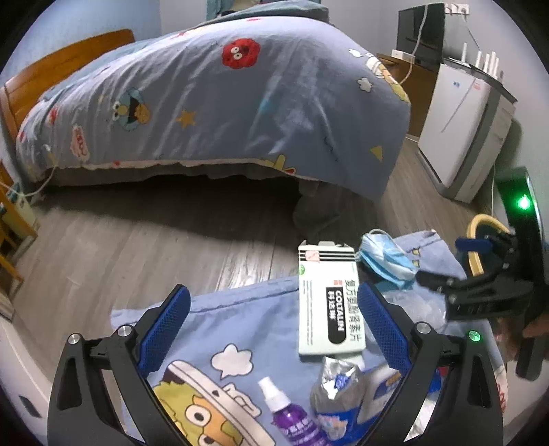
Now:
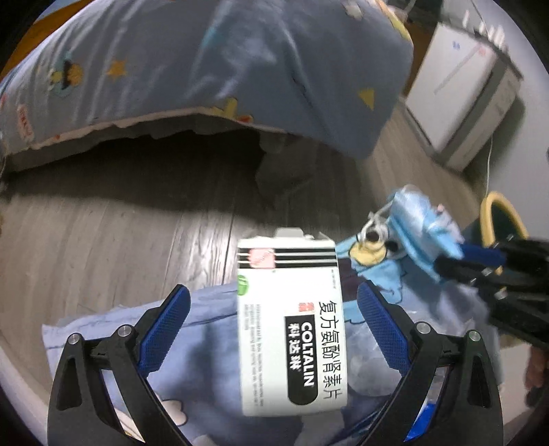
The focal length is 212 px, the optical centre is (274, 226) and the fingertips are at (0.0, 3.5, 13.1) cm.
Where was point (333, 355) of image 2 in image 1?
[354, 311]
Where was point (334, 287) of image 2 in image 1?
[353, 272]
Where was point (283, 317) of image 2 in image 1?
[325, 287]
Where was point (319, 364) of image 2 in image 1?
[346, 316]
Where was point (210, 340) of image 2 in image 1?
[278, 306]
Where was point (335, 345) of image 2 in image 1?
[355, 306]
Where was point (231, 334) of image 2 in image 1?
[291, 302]
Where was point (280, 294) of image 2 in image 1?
[322, 274]
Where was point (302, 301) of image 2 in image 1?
[335, 279]
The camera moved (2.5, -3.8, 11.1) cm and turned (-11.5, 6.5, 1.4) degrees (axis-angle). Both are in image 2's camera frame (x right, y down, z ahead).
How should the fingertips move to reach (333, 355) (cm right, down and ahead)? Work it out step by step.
In image 1: (354, 311)
Lens distortion: too large to triangulate
Depth: about 11.7 cm
Right of the camera: about 3.9 cm
Down from the camera: about 8.5 cm
From the fingertips = (right, down, depth) - fingertips = (3.9, 8.5, 11.7) - (0.0, 3.5, 13.1) = (3.9, 5.0, -1.4) cm
Between the fingers? no
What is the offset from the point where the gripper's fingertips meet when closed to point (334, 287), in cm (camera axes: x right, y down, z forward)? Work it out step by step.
In image 1: (353, 272)
Lens distortion: small
Corrected for the turn = (353, 272) rotated by (11.5, -6.5, -1.4) degrees = (326, 226)
Shift in y = 226 - 287 = -61 px
Pixels from centre = 226 - 226 = 0 px
Depth = (focal length * move down - pixels from centre * move ahead) / shift = (212 * (-3.8) - 0 * 11.1) / (-61) = (-805.6 - 0) / (-61) = -805.6 / (-61) = 13.2 cm
Right of the camera: about 3.9 cm
Down from the camera: about 4.0 cm
From the fingertips = (right, down, depth) - fingertips = (3.9, 4.0, 13.2) - (0.0, 3.5, 13.1) = (3.9, 0.5, 0.1) cm
Between the fingers? maybe
